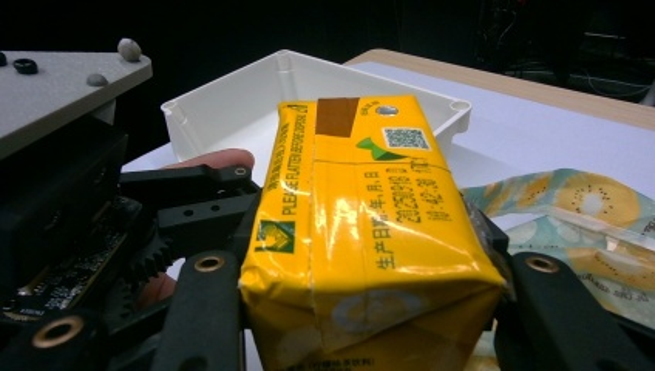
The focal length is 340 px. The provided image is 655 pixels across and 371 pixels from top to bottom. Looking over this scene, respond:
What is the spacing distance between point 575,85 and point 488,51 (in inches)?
16.92

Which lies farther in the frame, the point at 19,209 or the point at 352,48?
the point at 352,48

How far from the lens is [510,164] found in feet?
1.143

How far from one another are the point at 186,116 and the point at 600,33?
2.131m

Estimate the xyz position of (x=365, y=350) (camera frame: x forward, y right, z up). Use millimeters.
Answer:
(73, 9, -36)

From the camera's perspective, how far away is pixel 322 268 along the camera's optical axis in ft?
0.214

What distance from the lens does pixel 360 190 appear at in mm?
79

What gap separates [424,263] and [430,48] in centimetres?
167.2

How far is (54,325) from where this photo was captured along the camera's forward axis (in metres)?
0.057

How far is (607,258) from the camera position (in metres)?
0.175

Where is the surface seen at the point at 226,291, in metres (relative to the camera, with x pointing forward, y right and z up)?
(0.063, -0.019, -0.020)

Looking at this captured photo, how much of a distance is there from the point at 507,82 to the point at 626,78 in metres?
1.613

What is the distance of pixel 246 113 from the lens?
470 millimetres

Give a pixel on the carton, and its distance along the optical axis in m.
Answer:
(363, 232), 0.071 m

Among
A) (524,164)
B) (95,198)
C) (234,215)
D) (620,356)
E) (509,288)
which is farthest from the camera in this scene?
(524,164)

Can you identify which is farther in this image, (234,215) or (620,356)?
(234,215)

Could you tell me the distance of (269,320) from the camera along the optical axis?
6.7 cm

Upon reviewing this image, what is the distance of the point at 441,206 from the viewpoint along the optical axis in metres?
0.076
